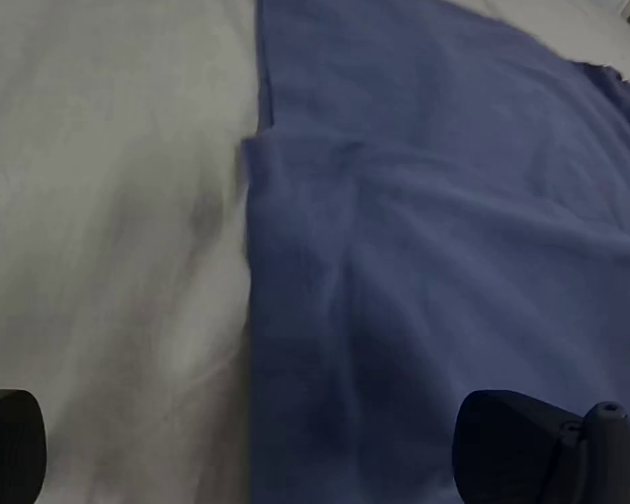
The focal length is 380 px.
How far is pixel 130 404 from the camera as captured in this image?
0.321 ft

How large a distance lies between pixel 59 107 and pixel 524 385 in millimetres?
232

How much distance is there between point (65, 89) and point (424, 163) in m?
0.167

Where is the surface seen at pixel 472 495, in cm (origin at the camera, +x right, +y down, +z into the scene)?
(3.9, 5.8, 7.6)

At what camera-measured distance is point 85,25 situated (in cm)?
15.2

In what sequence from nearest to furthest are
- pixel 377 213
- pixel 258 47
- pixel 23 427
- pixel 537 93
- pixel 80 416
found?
pixel 23 427, pixel 80 416, pixel 377 213, pixel 258 47, pixel 537 93

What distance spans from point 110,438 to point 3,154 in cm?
11.3

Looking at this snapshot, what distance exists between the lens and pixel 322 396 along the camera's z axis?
0.118 meters

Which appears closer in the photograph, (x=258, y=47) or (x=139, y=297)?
(x=139, y=297)

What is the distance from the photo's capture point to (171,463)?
9.5 cm

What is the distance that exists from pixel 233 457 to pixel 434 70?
0.228m

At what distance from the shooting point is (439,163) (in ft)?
0.578

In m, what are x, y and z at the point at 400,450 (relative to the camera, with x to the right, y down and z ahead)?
(0.031, 0.067, 0.120)

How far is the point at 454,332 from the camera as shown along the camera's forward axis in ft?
0.474

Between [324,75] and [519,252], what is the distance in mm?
132

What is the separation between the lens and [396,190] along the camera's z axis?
0.528 ft

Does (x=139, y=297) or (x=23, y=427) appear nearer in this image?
(x=23, y=427)

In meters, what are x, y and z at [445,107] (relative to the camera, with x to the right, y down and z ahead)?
(0.076, -0.079, 0.200)

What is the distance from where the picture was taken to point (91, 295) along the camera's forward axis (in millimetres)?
105

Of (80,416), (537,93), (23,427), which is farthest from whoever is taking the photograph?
(537,93)

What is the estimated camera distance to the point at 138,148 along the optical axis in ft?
0.434

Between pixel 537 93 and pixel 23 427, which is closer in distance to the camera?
pixel 23 427

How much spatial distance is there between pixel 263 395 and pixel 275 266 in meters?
0.043
